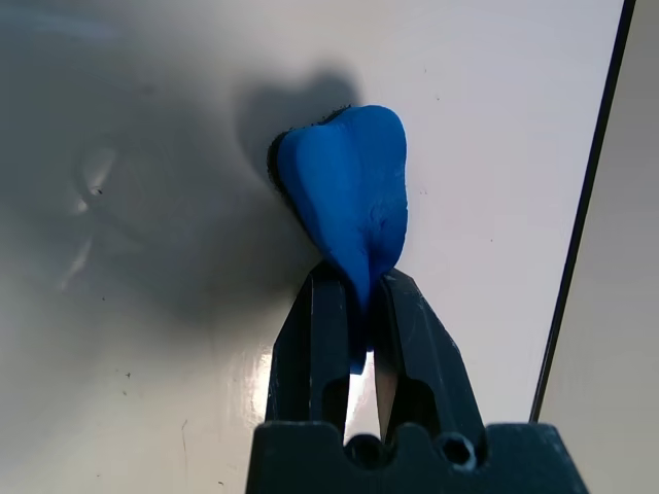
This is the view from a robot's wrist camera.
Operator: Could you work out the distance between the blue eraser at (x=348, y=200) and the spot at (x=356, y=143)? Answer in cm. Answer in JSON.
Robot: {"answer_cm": 1.5}
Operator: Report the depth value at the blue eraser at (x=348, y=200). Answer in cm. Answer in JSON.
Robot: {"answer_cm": 10.6}
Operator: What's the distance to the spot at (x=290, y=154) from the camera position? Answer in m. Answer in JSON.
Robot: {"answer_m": 0.101}
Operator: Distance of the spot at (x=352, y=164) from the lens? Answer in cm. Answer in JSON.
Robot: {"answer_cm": 10.5}
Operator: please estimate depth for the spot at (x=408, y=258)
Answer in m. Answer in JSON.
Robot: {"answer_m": 0.144}
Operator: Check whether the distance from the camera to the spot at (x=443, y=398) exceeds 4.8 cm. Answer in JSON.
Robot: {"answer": true}
